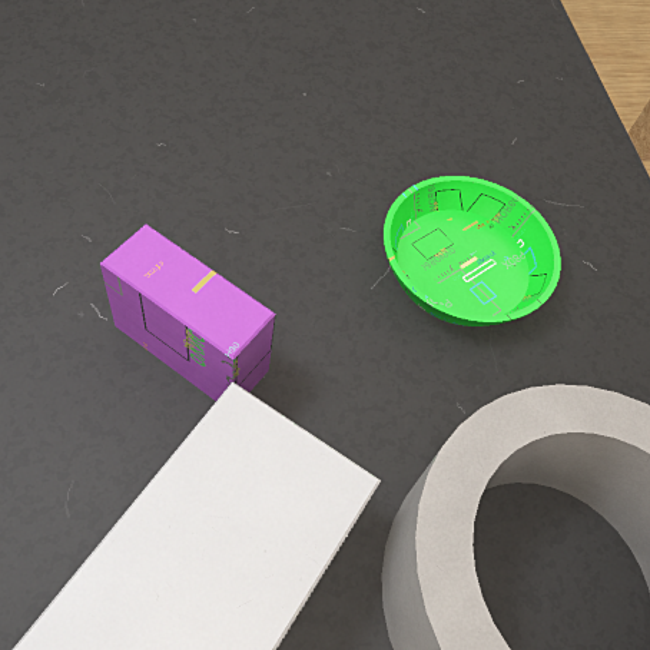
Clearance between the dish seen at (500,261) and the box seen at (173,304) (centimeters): 6.0
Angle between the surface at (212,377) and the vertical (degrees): 0
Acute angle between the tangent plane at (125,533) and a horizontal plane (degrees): 0
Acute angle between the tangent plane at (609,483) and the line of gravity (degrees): 0
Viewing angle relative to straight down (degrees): 31
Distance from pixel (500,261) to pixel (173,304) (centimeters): 14.5
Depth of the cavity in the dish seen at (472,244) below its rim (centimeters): 1.3
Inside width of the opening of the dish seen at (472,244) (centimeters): 6.8
